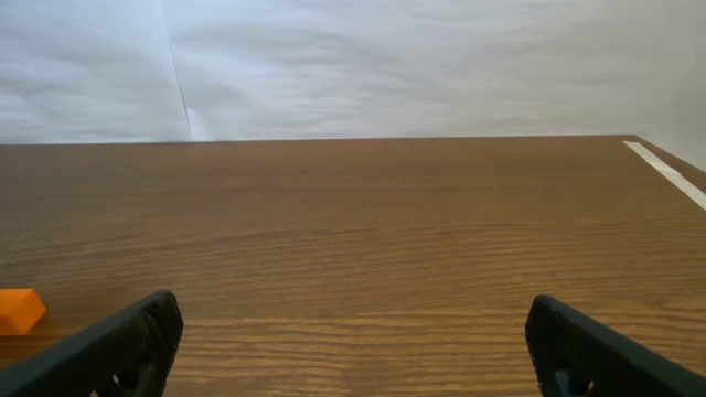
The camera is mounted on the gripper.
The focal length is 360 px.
gap fingertips the orange cube (millimetres)	336
